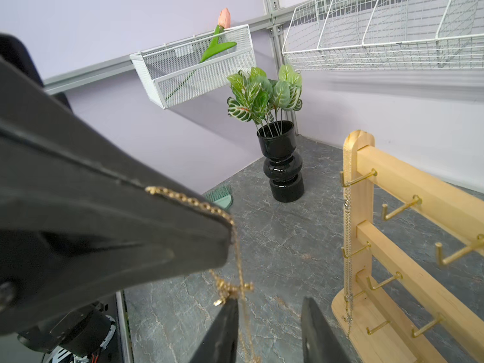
To be in line with the light wooden jewelry display stand at <458, 208>, the fingertips should slide 10.8 centimeters right.
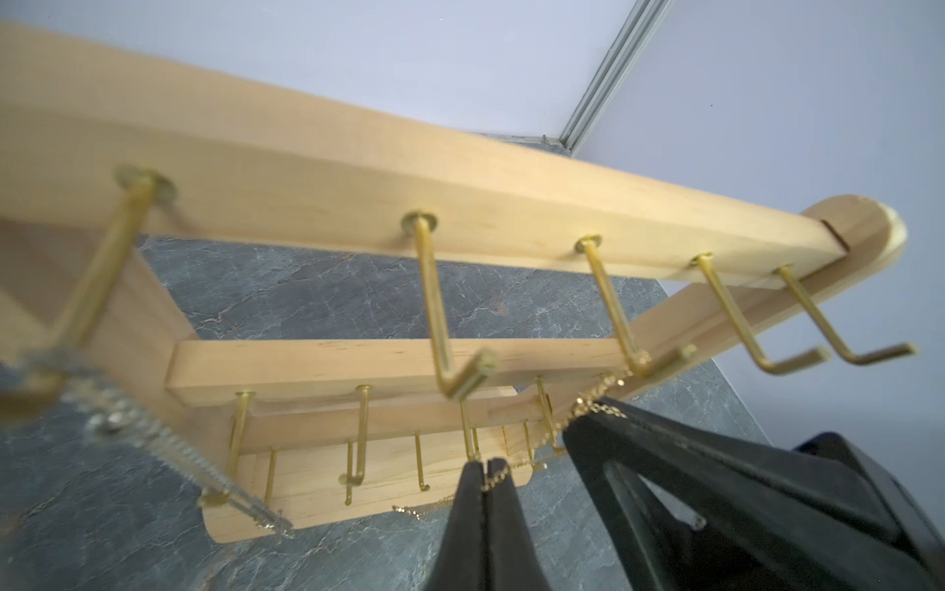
To be in line with the stand at <460, 204>, the fingertips should slide 0.3 centimeters left.
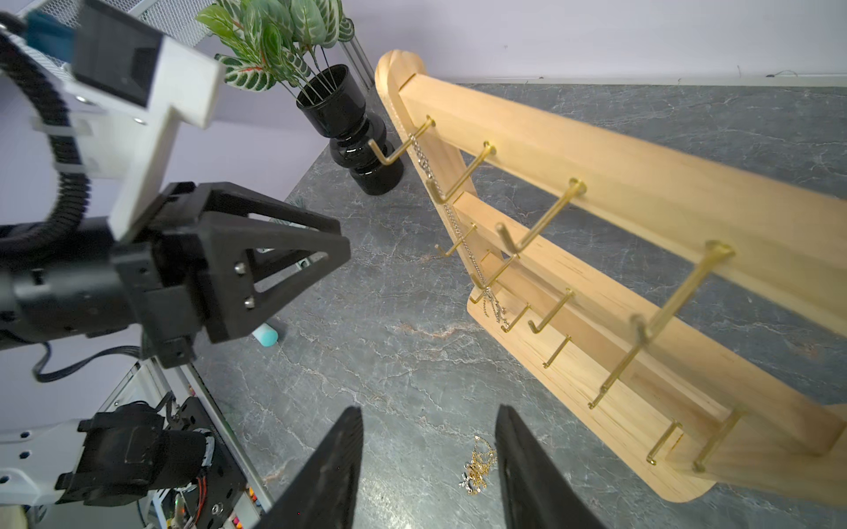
To be in line with the light wooden jewelry display stand at <642, 197>, the fingertips should slide 6.1 centimeters right.
